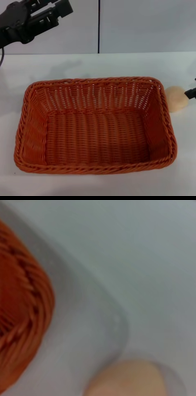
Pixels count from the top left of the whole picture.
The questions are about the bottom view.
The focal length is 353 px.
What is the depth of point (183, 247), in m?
0.306
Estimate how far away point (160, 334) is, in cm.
27.3
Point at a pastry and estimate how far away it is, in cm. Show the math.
Position in the image: (127, 389)
Edges: (89, 383), (164, 383)
Span in pixels = 164 - 89 = 75 px
True span ≈ 5.4 cm
Distance from the camera = focal length × true span / span in pixels = 353 × 5.4 / 75 = 25.4 cm
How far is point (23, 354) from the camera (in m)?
0.185
